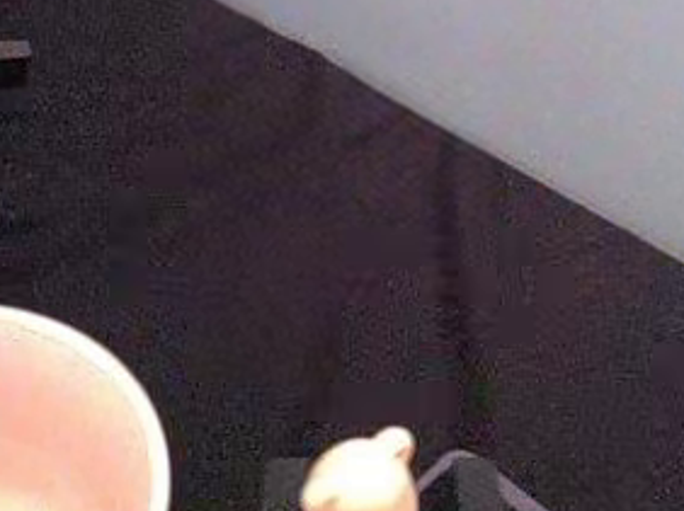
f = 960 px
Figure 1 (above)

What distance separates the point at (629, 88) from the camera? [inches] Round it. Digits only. 18
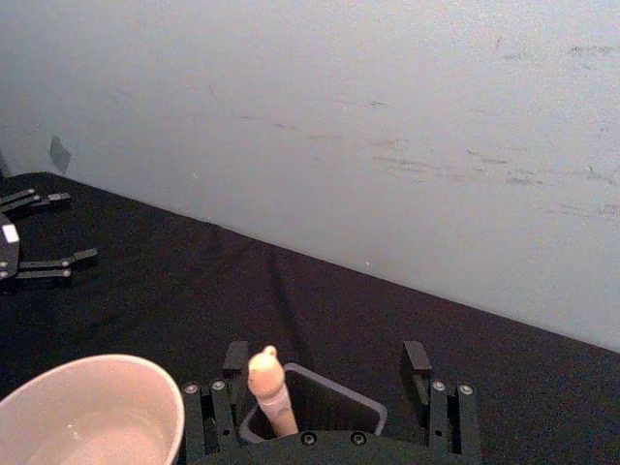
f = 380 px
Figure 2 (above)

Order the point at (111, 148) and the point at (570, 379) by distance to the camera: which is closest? point at (570, 379)
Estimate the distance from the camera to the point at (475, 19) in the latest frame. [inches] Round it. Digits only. 13
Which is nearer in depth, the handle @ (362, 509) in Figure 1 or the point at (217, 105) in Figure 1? handle @ (362, 509) in Figure 1
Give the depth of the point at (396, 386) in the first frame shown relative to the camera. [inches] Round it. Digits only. 15
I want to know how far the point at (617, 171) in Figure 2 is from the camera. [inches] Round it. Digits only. 13
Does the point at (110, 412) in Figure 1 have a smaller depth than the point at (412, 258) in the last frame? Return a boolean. True
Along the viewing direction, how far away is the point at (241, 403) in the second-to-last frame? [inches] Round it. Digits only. 14
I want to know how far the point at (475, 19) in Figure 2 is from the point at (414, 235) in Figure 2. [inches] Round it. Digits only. 9
